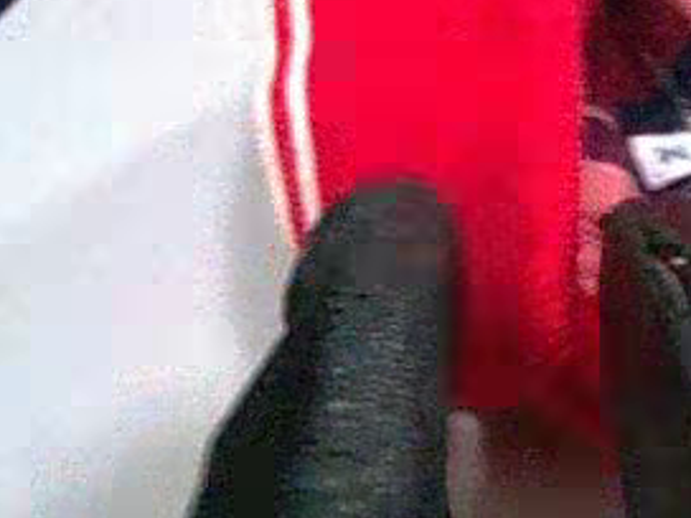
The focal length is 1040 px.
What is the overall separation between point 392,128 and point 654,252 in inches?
1.94

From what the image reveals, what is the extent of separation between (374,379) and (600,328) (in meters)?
0.03

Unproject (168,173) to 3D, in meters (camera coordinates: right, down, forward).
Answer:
(-0.053, -0.026, 0.318)

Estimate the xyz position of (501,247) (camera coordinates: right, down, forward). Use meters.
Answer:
(0.016, -0.001, 0.105)

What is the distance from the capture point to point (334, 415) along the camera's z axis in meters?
0.07

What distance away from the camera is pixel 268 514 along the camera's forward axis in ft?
0.20

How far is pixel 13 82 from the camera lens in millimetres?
398

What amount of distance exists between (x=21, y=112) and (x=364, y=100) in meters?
0.28

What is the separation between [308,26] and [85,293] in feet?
0.56

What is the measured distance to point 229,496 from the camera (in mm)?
64

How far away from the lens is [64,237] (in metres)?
0.31

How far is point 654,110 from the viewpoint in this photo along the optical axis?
0.522ft

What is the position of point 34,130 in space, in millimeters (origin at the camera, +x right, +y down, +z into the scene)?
(-107, -45, 365)

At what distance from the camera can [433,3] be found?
130 mm

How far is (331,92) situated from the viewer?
0.13 metres

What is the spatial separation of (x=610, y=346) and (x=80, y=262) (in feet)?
0.77

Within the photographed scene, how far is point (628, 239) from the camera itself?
82mm
